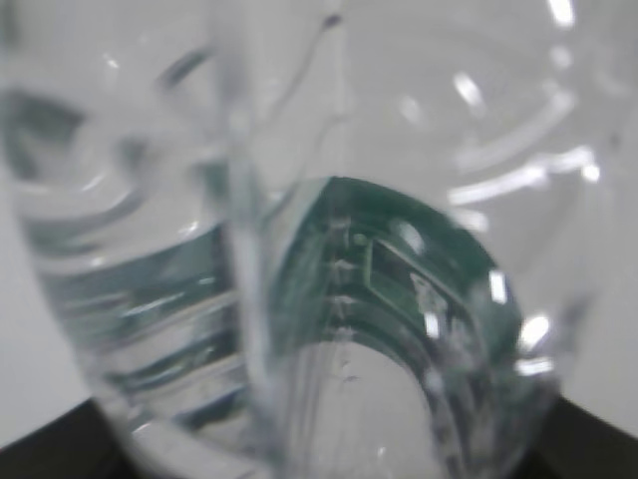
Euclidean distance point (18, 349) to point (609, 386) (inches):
14.4
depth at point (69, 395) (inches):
14.4
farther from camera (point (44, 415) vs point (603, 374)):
point (44, 415)
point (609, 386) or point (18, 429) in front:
point (609, 386)
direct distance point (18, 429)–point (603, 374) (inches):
14.4
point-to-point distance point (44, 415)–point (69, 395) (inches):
0.8
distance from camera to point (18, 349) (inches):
13.1
